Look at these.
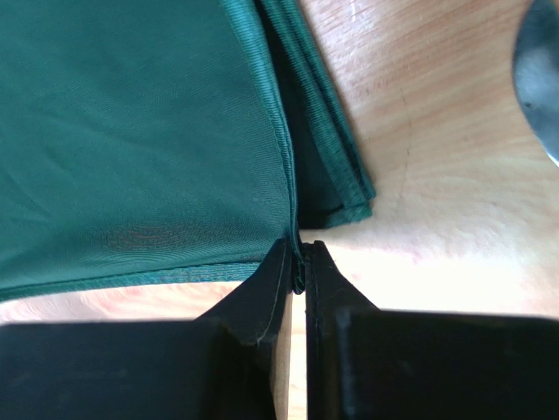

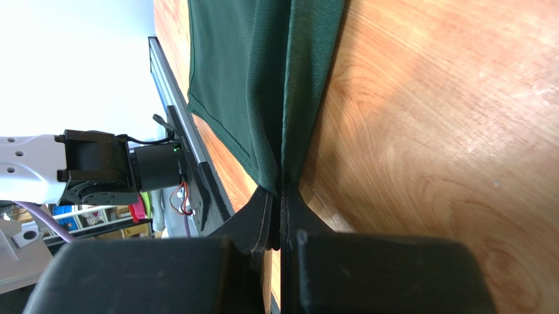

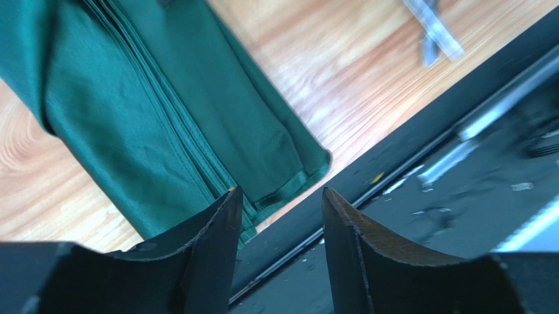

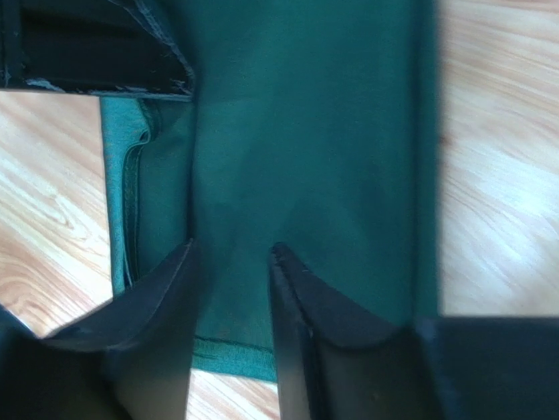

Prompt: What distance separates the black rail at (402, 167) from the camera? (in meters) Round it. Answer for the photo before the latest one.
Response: 0.26 m

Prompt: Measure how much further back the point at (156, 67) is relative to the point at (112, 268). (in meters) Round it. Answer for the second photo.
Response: 0.50 m

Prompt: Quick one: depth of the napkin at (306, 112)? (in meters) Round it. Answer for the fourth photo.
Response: 0.19 m

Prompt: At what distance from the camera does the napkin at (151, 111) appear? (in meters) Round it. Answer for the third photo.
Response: 0.22 m

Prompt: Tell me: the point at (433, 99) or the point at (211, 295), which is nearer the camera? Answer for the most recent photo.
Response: the point at (433, 99)

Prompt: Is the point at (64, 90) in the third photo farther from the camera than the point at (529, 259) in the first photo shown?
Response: yes

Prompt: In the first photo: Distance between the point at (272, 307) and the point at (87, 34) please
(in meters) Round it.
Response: 0.12 m

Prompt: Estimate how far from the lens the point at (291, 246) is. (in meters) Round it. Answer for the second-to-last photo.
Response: 0.25 m

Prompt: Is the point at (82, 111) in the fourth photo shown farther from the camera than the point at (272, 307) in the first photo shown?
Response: yes

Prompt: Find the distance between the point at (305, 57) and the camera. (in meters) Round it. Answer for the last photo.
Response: 0.18 m

